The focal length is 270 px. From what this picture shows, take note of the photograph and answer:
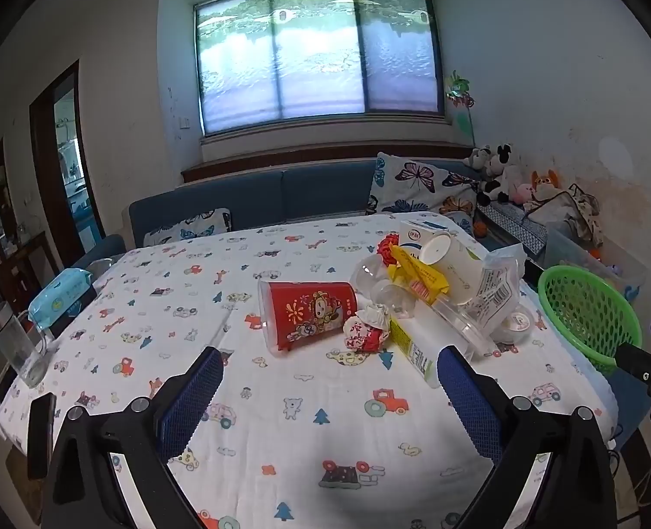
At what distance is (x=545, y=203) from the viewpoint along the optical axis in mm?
873

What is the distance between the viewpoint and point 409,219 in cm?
67.3

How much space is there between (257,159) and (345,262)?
1351 mm

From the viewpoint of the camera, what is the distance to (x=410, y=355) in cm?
27.7

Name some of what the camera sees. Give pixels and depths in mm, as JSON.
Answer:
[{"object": "table", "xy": [285, 412], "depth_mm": 239}, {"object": "yellow packet", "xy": [417, 276], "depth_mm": 308}, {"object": "red cup", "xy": [307, 315], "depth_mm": 296}, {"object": "green-and-white carton", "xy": [413, 354], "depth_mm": 271}, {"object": "white paper cup", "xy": [448, 263], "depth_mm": 285}, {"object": "crumpled wrapper", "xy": [365, 333], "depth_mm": 285}]

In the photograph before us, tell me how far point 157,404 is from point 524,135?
5.418 feet

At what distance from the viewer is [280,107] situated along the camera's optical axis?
6.067 ft

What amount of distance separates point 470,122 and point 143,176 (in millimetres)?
2176

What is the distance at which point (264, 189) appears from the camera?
1368 mm

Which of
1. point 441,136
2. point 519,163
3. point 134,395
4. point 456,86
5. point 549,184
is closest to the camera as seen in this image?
point 134,395

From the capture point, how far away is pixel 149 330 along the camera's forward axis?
1.199 ft

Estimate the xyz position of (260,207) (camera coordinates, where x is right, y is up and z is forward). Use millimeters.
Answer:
(-350, 312, 1396)

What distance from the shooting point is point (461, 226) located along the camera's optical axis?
117.5cm

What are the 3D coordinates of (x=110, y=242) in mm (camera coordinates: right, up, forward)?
(-1352, 155, 1268)

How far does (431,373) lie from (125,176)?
1992 mm

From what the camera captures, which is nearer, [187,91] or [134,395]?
[134,395]

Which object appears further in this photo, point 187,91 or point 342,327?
point 187,91

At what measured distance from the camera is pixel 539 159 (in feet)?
3.139
